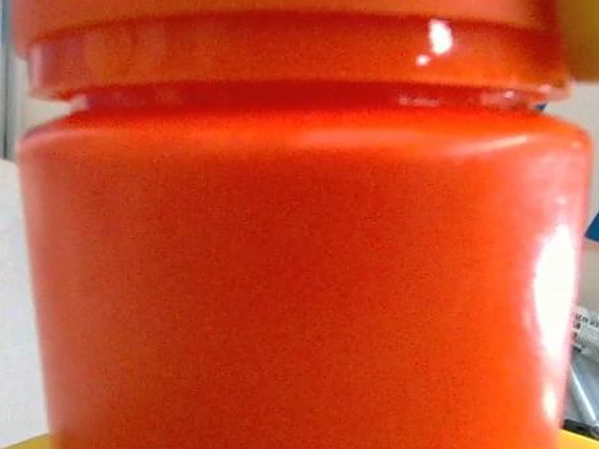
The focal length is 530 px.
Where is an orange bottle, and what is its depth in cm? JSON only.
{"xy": [305, 200], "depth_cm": 4.4}
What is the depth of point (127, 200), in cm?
4.5
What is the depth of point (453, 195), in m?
0.044
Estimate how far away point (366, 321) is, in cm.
4.6
